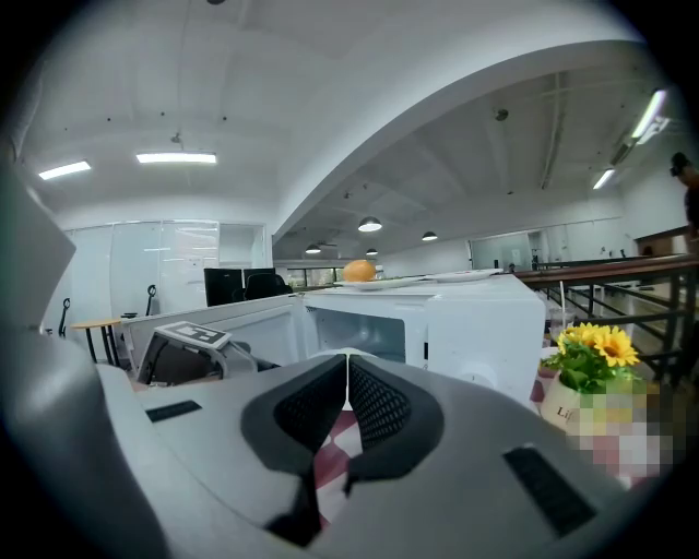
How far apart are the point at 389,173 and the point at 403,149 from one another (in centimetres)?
75.2

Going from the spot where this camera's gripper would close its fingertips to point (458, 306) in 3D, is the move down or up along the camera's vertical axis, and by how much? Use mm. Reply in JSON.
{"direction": "up", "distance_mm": 29}

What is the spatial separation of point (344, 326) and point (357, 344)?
0.079 metres

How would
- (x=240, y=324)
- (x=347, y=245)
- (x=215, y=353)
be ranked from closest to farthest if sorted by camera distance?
(x=215, y=353) < (x=240, y=324) < (x=347, y=245)

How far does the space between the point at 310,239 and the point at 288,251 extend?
972mm

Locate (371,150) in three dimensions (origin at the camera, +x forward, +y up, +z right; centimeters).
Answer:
(121.2, 111.0, 19.6)

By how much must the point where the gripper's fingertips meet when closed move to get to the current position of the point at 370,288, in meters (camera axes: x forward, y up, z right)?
(0.159, 0.036, 0.042)

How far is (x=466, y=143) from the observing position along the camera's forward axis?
2.274m

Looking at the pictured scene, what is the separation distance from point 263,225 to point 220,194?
112.4 centimetres

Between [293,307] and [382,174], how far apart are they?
3.945 m

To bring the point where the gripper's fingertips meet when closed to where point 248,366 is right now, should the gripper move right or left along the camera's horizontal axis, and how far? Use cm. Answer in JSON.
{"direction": "left", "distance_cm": 7.7}

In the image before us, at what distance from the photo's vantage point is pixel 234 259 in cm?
306.1

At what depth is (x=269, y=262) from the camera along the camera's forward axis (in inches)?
126.07

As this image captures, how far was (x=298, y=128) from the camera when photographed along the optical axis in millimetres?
2105

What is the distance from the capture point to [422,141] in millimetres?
2390

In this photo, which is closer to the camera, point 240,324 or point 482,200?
point 240,324

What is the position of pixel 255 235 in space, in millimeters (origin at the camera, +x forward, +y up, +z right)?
(3284, 943, -2072)

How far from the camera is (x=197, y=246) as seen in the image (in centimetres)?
235.4

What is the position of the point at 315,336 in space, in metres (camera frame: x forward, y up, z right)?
(0.423, -0.158, -0.091)

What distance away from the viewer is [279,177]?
293.9cm

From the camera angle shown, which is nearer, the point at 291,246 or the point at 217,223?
the point at 217,223

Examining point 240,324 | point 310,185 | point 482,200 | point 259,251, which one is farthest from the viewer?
point 482,200

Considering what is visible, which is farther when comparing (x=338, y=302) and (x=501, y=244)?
(x=501, y=244)

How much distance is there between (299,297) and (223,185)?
12.558ft

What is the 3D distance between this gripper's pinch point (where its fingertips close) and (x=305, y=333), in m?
0.335

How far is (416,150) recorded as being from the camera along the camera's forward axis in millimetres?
2624

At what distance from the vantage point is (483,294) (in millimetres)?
130
